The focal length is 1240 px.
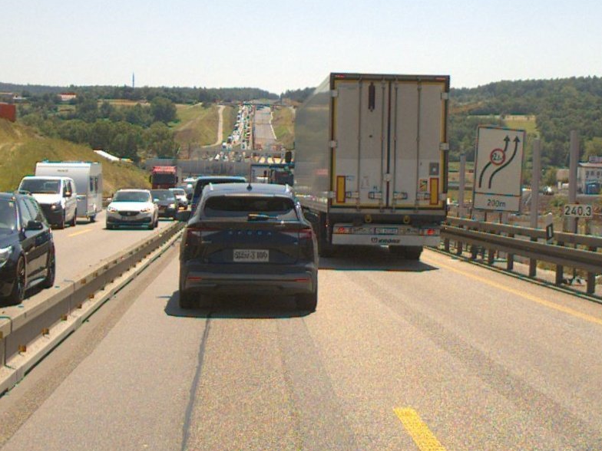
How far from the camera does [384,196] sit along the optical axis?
87.2 feet

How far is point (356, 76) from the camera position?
2643 centimetres

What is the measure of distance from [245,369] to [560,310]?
7.49 metres

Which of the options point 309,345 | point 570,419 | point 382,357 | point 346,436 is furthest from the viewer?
point 309,345

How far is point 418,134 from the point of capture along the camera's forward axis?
1047 inches

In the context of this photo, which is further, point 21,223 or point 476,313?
point 21,223

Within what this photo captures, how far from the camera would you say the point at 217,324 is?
46.8 ft

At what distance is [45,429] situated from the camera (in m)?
7.89

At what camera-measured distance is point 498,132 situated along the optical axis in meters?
30.9

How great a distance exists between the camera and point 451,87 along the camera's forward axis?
86.6ft

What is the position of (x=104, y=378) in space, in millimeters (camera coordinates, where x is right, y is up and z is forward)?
(-1604, -1187, 10079)

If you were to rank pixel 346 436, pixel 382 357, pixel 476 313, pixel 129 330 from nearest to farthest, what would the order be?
pixel 346 436 → pixel 382 357 → pixel 129 330 → pixel 476 313

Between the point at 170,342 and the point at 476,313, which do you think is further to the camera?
the point at 476,313

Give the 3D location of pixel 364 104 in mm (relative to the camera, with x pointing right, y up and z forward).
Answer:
(1352, 2456, 26476)

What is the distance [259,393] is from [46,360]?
2.50 meters

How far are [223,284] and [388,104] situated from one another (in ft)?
39.9

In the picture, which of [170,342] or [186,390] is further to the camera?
[170,342]

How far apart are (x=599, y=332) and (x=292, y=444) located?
7717mm

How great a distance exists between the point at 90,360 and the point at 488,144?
2103cm

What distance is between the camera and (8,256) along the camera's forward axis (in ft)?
54.5

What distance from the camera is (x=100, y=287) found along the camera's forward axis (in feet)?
55.4

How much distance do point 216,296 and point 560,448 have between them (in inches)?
327

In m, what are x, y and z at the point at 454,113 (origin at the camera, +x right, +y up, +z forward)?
(3.27, 2.29, 26.57)
